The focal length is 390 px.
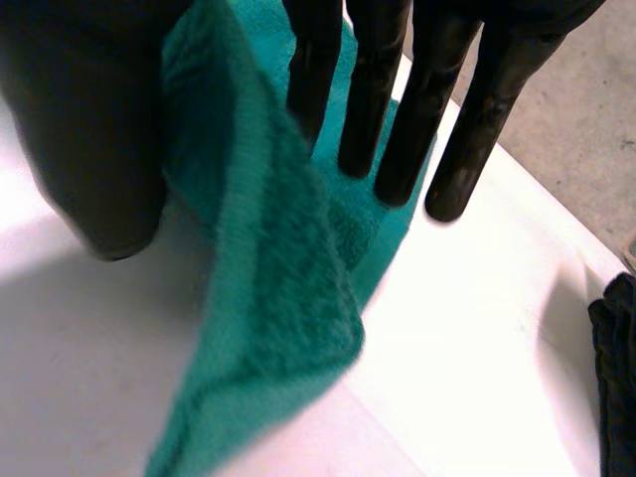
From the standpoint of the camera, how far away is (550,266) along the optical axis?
1.136ft

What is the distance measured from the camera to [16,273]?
108mm

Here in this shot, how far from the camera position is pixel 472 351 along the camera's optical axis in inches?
7.92

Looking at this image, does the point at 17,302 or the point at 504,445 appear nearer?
the point at 17,302

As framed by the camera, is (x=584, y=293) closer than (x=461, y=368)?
No

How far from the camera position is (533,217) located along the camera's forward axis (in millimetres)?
421

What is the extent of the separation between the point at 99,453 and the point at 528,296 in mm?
277

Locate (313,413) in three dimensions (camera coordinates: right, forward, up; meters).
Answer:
(0.000, 0.130, -0.060)

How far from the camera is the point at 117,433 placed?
0.098 meters

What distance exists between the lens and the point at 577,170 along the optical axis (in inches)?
21.32

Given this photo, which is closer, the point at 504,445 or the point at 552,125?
the point at 504,445

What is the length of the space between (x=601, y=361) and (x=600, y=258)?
274 millimetres

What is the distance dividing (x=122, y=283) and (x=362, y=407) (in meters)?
0.093

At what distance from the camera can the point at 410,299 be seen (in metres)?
0.199

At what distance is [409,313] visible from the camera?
0.191 metres

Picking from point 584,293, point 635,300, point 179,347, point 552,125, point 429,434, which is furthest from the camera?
point 552,125

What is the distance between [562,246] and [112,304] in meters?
0.442

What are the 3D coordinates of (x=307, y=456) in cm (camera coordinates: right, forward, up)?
(-0.2, 12.1, -6.9)

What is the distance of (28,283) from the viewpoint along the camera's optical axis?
108mm

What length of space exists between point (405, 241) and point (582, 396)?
143mm

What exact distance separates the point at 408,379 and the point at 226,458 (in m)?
0.085

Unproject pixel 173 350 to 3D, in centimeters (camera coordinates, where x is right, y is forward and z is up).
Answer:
(-4.3, 11.8, -3.5)

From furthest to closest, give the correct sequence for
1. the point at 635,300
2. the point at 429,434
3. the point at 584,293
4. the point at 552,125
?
1. the point at 552,125
2. the point at 584,293
3. the point at 635,300
4. the point at 429,434
